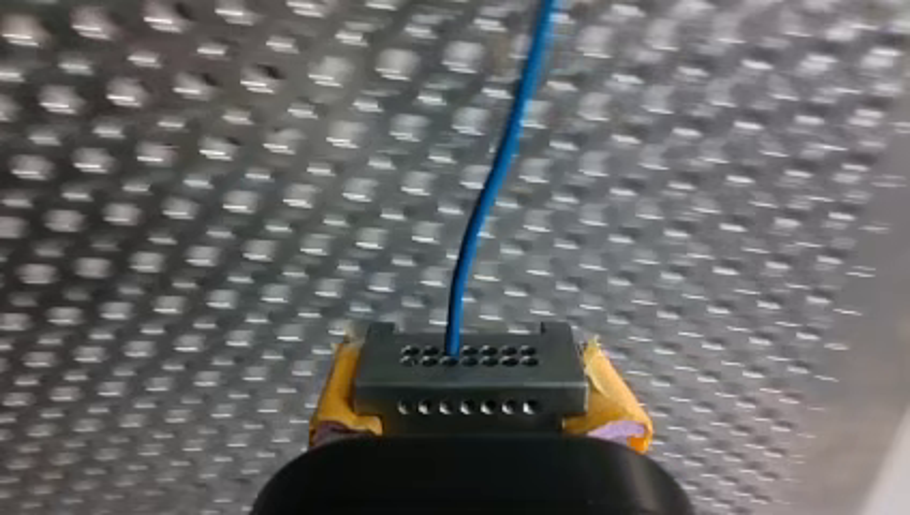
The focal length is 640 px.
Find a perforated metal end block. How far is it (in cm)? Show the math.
Position in the image: (507, 389)
Opposite edges: (354, 379), (584, 377)
Size in the image = sqrt((584 - 354)**2 + (379 - 377)**2) = 230 px
True size ~ 4.0 cm
Distance from the camera = focal length * true size / size in the image = 640 * 4.0 / 230 = 11.1 cm
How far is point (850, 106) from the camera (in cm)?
21.0
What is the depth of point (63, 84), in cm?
19.0
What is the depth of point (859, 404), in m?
0.301
